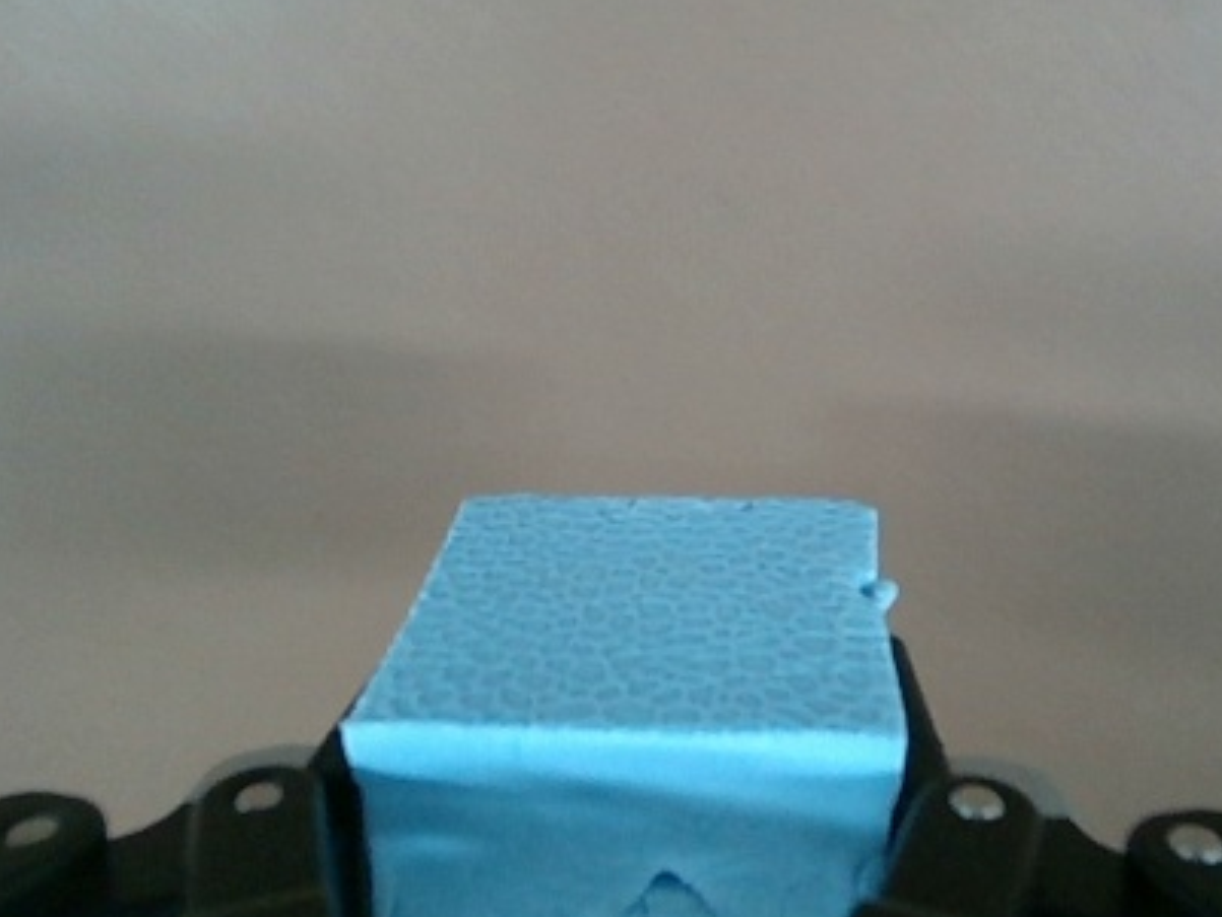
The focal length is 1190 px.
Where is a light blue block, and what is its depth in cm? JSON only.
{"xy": [626, 738], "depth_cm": 11.9}
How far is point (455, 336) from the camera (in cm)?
36.5
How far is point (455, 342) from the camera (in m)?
0.36
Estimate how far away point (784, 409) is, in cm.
36.5
